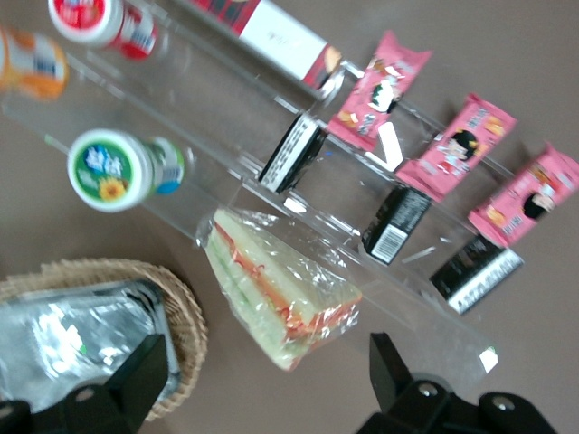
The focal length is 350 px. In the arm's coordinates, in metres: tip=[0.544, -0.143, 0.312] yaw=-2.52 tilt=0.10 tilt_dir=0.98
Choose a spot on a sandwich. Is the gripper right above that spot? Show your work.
Sandwich: at (281, 289)
Where the gripper would land: (310, 218)
Error right in the picture: about -0.008 m
Error up in the picture: about -0.013 m
Picture right, in the arm's axes = (cos(yaw), sin(yaw)) = (cos(-2.52), sin(-2.52)) = (-0.813, -0.582)
Picture up, in the arm's axes = (-sin(yaw), cos(yaw)) = (0.582, -0.813)
Move = error right * picture right + error up * picture up = -0.008 * (-0.813, -0.582) + (-0.013) * (0.582, -0.813) = (-0.001, 0.015) m
New position = tip + move = (0.544, -0.143) + (-0.001, 0.015) = (0.543, -0.128) m
Length of the move = sqrt((-0.001)^2 + 0.015^2) = 0.015 m
Lined up (within 0.02 m)? 0.015 < 0.02, so yes
